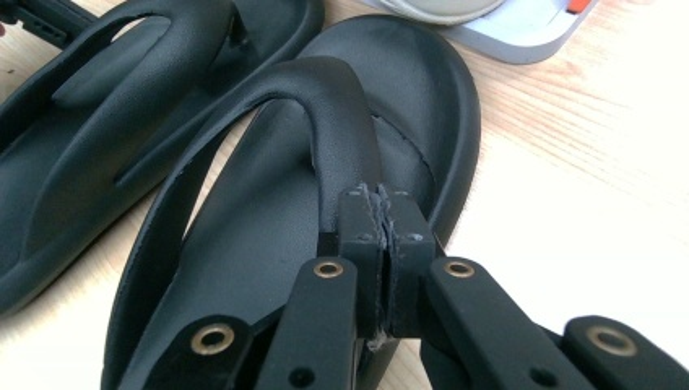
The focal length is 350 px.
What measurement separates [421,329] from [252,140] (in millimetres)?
138

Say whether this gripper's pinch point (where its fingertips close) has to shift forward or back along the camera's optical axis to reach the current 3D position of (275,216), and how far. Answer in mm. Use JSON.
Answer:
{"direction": "forward", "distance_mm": 57}

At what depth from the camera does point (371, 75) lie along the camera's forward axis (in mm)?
187

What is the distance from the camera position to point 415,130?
17.0 centimetres

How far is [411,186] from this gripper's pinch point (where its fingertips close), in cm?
5.5

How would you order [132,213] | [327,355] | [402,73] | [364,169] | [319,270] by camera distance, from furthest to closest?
[132,213] > [402,73] > [364,169] > [319,270] > [327,355]

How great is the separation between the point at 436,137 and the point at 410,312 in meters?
0.10

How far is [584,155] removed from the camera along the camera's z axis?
159 mm

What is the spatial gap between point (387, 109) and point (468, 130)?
1.65 inches

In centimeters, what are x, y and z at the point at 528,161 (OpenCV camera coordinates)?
(8.7, -1.6, 16.4)

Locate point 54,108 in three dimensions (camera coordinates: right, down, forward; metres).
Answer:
(-0.190, -0.058, 0.231)

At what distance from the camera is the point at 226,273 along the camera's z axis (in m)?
0.17

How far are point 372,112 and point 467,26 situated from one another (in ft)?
0.23

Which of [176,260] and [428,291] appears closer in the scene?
[428,291]

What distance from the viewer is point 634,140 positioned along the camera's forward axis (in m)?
0.16

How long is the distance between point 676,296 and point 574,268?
0.03 metres

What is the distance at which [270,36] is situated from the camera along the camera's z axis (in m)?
0.21

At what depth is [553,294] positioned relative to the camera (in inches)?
5.58

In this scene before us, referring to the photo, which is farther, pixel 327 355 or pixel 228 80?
pixel 228 80

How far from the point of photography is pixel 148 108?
0.16 meters

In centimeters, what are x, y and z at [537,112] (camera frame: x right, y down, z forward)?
(9.5, -4.1, 17.2)

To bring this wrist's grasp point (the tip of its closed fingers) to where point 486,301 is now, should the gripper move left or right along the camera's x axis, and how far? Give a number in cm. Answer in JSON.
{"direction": "right", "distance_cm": 1.7}

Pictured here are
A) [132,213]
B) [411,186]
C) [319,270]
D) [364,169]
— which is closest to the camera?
[319,270]

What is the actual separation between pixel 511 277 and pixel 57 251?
8.67 inches

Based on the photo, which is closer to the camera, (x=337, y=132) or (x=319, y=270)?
(x=319, y=270)

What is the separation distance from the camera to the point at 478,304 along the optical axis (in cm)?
6.3

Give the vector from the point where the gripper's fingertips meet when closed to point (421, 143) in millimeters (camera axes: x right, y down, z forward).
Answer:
(28, -33, 54)
